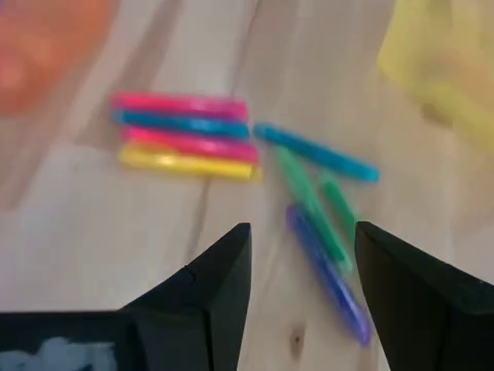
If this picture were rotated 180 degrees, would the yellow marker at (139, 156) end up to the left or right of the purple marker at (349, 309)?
right
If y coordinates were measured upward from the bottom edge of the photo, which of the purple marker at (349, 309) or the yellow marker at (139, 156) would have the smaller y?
the purple marker
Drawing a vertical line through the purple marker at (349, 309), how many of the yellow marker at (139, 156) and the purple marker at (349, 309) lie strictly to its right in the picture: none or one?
none
